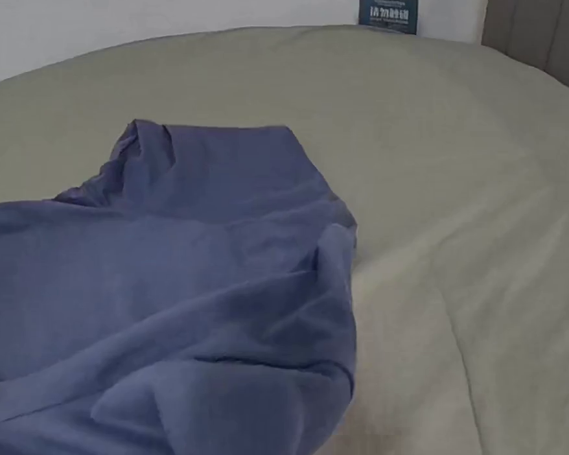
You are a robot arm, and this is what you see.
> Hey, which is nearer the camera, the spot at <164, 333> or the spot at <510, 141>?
spot at <164, 333>
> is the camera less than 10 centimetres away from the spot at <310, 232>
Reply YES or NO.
NO
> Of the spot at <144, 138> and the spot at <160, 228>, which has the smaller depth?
spot at <160, 228>
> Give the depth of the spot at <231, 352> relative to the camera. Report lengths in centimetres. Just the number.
17.2
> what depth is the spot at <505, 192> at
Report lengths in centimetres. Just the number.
32.4
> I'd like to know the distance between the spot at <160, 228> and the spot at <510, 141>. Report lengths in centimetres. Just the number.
41.0
